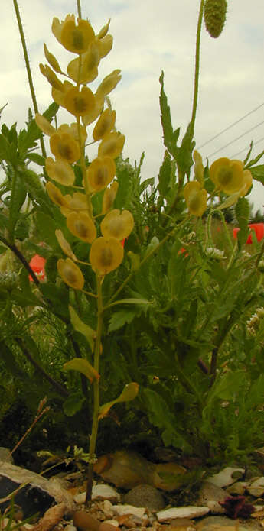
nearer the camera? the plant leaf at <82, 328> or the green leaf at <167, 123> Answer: the plant leaf
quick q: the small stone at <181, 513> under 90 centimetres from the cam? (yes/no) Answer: yes
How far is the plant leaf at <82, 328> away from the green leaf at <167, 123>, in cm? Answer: 11.3 centimetres
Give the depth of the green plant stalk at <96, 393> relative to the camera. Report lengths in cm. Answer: 36.2 centimetres
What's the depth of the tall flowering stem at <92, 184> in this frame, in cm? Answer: 33.9 centimetres
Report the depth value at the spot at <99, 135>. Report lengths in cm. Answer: 34.8 centimetres
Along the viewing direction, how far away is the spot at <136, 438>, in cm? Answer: 44.8 centimetres
